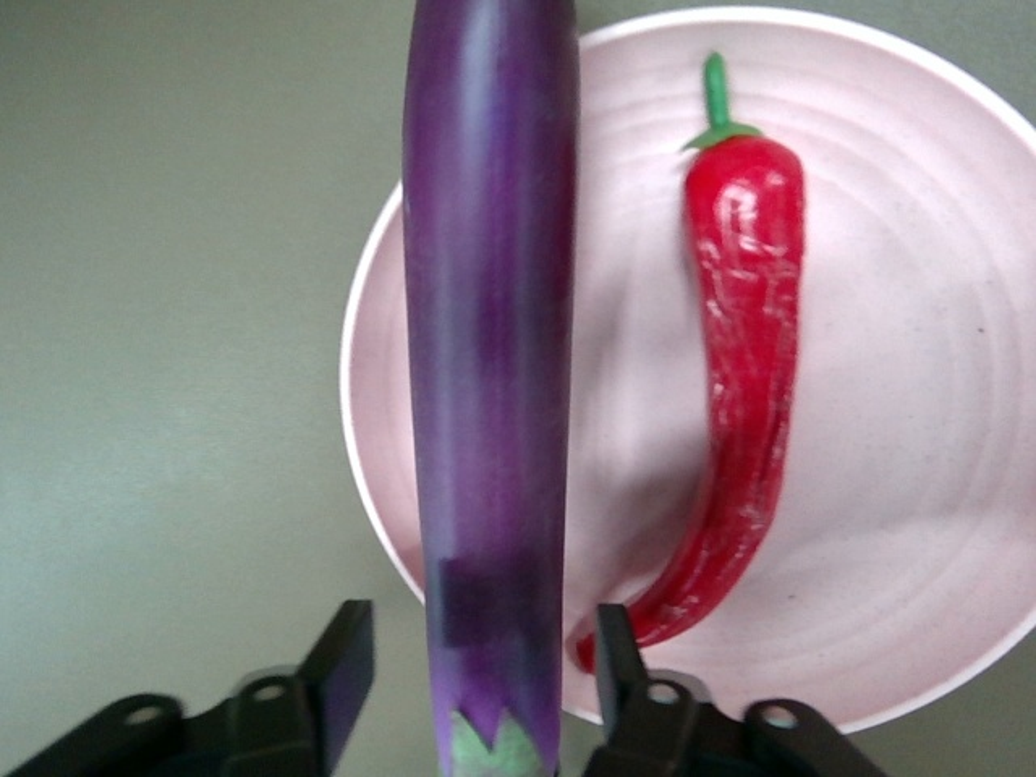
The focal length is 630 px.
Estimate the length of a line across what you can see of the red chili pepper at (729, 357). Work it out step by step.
Real size ≈ 13.2 cm
Edge pixels: (695, 624), (759, 133)
Size in the image = √((759 − 695)² + (624 − 133)²) = 495 px
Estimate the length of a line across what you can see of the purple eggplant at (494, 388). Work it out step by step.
Real size ≈ 3.4 cm
Edge pixels: (411, 388), (568, 388)
Size in the image = 568 − 411 = 157 px
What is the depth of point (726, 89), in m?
0.15
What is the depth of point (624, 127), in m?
0.16
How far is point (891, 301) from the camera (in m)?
0.16
